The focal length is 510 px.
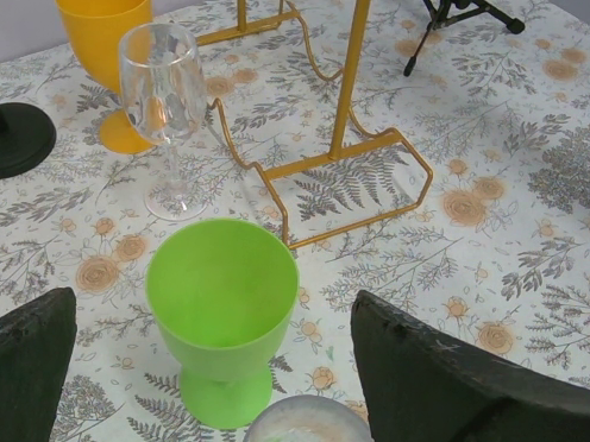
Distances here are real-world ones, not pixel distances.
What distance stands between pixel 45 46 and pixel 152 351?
47.0cm

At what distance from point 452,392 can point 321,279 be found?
0.387 metres

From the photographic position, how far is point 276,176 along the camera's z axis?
503mm

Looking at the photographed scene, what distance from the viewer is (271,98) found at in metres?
0.622

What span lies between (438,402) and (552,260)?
471 millimetres

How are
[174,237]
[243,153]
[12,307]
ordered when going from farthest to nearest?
[243,153] → [12,307] → [174,237]

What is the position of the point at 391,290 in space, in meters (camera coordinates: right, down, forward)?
(0.085, 0.063, 0.477)

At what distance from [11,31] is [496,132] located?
601mm

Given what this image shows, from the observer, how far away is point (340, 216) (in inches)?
20.56

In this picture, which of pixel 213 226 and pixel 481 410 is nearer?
pixel 481 410

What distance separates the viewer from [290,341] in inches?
17.13

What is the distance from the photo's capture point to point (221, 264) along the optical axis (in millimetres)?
320

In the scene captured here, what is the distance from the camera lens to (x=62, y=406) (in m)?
0.377

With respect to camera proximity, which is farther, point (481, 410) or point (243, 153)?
point (243, 153)

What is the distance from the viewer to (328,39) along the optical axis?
70.2 cm

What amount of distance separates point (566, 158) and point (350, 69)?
0.999ft

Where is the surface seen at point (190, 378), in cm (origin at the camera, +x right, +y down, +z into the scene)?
(-8.4, 12.7, 40.1)

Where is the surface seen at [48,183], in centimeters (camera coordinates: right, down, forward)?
(-26.1, -4.0, 51.0)

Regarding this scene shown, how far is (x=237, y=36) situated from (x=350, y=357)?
463 millimetres

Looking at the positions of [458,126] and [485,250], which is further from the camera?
[458,126]

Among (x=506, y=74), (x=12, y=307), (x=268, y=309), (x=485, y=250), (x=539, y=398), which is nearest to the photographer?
(x=539, y=398)

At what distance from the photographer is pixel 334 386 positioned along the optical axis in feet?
1.365

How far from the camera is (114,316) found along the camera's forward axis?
1.407ft
